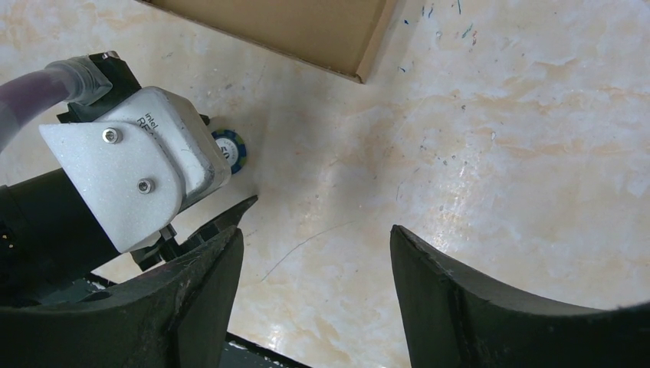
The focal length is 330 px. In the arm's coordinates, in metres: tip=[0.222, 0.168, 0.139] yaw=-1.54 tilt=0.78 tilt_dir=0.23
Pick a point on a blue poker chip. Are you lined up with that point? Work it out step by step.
Blue poker chip: pixel (228, 141)
Spot straight below the gripper: (348, 195)
Offset right in the image ≈ -0.103 m
Offset up in the image ≈ 0.044 m
Image right, in the arm's axes = (cos(yaw), sin(yaw)) = (cos(-1.54), sin(-1.54)) = (0.031, -1.000)
Image up, in the arm's axes = (-sin(yaw), cos(yaw)) = (1.000, 0.031)
Move = offset right * image right + offset up * image up = -0.103 * (0.031, -1.000) + 0.044 * (1.000, 0.031) = (0.041, 0.104) m
Target = tip + move = (0.222, 0.168) + (0.041, 0.104) = (0.263, 0.272) m
Length of the move = sqrt(0.041^2 + 0.104^2) = 0.112 m
Lined up (within 0.02 m)? 0.112 >= 0.02, so no
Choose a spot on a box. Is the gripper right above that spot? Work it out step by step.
Box: pixel (323, 32)
Spot straight below the gripper: (348, 195)
Offset right in the image ≈ -0.020 m
Offset up in the image ≈ 0.128 m
Image right, in the arm's axes = (cos(yaw), sin(yaw)) = (cos(-1.54), sin(-1.54)) = (0.031, -1.000)
Image up, in the arm's axes = (-sin(yaw), cos(yaw)) = (1.000, 0.031)
Move = offset right * image right + offset up * image up = -0.020 * (0.031, -1.000) + 0.128 * (1.000, 0.031) = (0.127, 0.024) m
Target = tip + move = (0.222, 0.168) + (0.127, 0.024) = (0.349, 0.192) m
Length of the move = sqrt(0.127^2 + 0.024^2) = 0.129 m
Lined up (within 0.02 m)? 0.129 >= 0.02, so no
